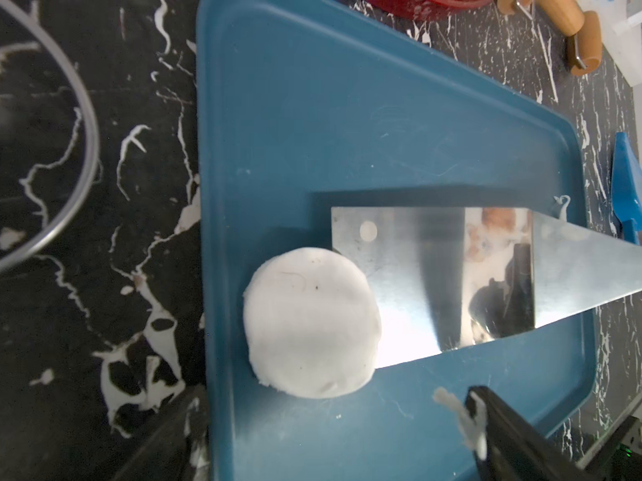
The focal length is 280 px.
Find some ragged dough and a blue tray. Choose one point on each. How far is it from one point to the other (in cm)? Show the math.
Ragged dough: pixel (312, 317), depth ~ 10.9 cm
Blue tray: pixel (340, 115), depth ~ 14.7 cm
Gap across the image ~ 9.1 cm
Depth gap = 14.7 - 10.9 = 3.8 cm
Distance = sqrt(gap across the image**2 + depth gap**2) = sqrt(9.1**2 + 3.8**2) = 9.9 cm
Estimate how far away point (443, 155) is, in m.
0.19
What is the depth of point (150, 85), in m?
0.11
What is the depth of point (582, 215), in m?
0.30
